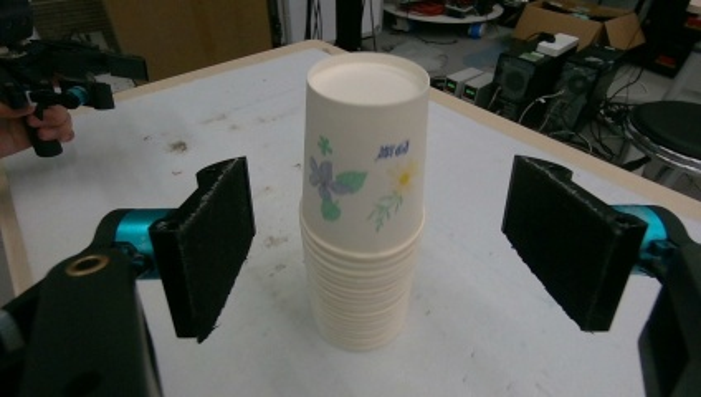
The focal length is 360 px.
The estimated length of the top cup is 0.099 m.
For the top cup, the width is 0.054 m.
The distance from the camera to the top cup is 0.164 m.
